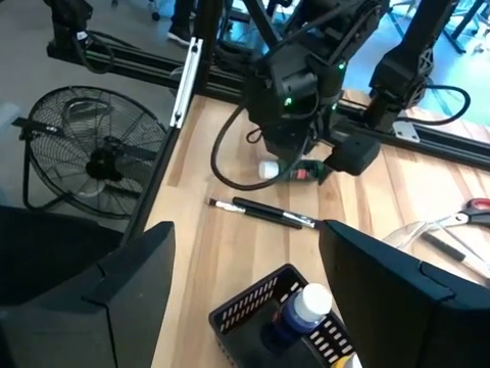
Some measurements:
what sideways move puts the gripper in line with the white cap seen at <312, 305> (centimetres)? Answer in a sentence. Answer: With respect to the gripper tips, the lateral displacement of the white cap seen at <312, 305> is 6.3 centimetres to the right.
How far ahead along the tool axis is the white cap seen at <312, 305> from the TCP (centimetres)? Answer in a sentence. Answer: For the fingertips to be even with the white cap seen at <312, 305>, the arm must advance 12.9 centimetres.
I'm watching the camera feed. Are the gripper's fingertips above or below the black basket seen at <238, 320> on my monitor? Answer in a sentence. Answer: The gripper's fingertips appear above the black basket seen at <238, 320> in the frame.
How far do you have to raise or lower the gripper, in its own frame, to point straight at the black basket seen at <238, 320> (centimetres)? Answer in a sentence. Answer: The TCP, moving up or down in the gripper's frame to center on the black basket seen at <238, 320>, needs to go 20.2 centimetres down.
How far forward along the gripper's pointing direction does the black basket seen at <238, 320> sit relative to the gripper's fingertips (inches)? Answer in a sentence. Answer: The forward offset of the black basket seen at <238, 320> from the gripper's fingertips along the approach axis is 7.1 inches.
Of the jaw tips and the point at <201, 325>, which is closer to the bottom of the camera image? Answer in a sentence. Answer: The point at <201, 325> is nearer the bottom of the camera image than the jaw tips.
